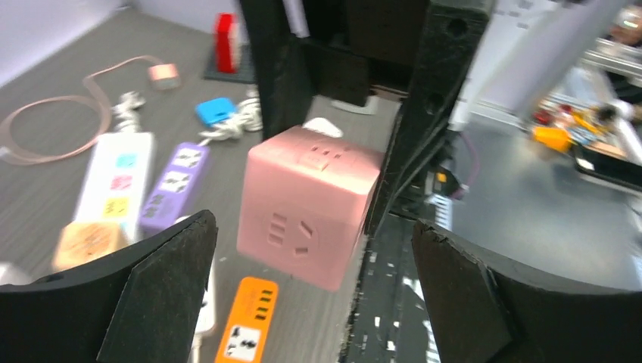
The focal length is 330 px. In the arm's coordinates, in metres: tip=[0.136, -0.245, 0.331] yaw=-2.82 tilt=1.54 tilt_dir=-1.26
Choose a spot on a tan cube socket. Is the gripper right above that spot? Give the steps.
Tan cube socket: at (95, 238)
Going straight down, the gripper lands at: (313, 223)
Error right in the image ~ -0.219 m
Error up in the image ~ 0.097 m, ignoring height (the point only appears below the landing spot because of the viewpoint)
Image right, in the arm's axes = (cos(yaw), sin(yaw)) = (cos(-2.82), sin(-2.82)) = (-0.949, -0.316)
Image up, in the arm's axes = (-sin(yaw), cos(yaw)) = (0.316, -0.949)
Move = error right * image right + error up * image up = -0.219 * (-0.949, -0.316) + 0.097 * (0.316, -0.949) = (0.238, -0.023) m
Target = tip + move = (0.136, -0.245) + (0.238, -0.023) = (0.374, -0.268) m
Length of the move = sqrt(0.238**2 + (-0.023)**2) = 0.239 m
Lined up (within 0.02 m)? 0.239 >= 0.02, so no
